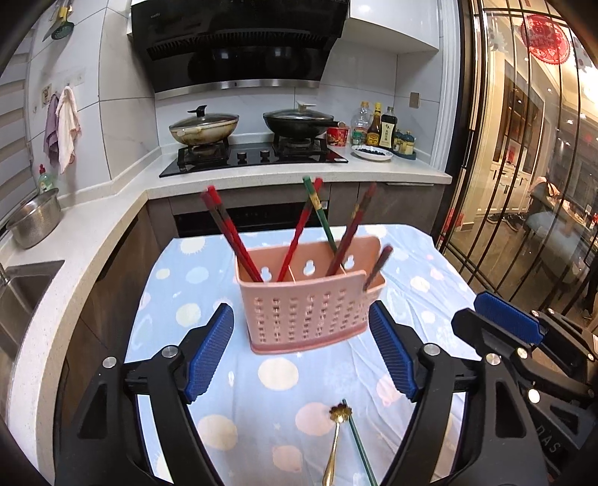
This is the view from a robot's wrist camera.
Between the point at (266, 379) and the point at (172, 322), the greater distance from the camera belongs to the point at (172, 322).
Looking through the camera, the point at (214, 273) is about 426 millimeters away.
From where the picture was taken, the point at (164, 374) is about 61 millimeters away.
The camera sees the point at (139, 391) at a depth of 59 millimeters.
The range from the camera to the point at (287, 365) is 288 millimeters.
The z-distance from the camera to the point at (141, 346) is 276 millimeters.
